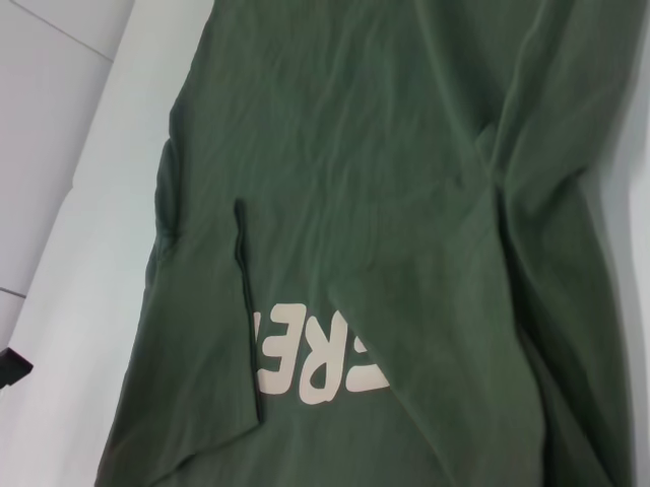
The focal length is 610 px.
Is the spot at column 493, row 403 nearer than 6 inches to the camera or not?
Nope.
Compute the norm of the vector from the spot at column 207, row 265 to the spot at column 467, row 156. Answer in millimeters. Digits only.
230
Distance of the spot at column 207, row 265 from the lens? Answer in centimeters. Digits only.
45.2
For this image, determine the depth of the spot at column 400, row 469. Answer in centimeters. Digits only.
25.3
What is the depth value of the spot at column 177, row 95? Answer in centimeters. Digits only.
67.3
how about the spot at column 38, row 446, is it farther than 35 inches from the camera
Nope.
